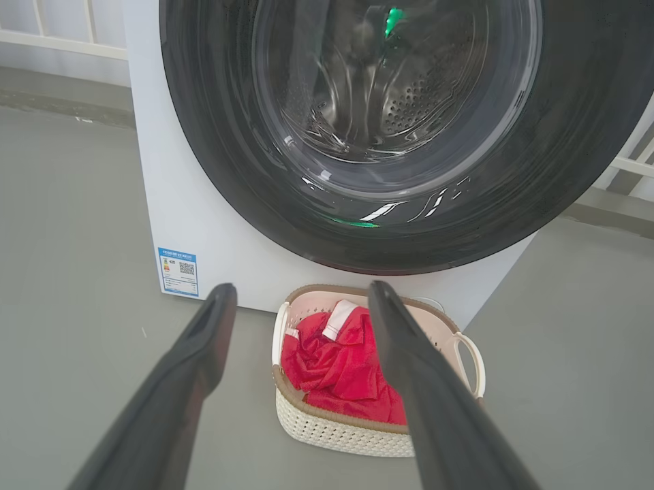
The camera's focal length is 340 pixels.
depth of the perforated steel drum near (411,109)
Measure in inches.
17.5 in
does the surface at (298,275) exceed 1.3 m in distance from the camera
No
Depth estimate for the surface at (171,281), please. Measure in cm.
63.6 cm
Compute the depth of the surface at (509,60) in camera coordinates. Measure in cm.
37.7 cm
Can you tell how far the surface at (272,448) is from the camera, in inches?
19.7 in
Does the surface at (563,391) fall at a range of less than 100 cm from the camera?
Yes
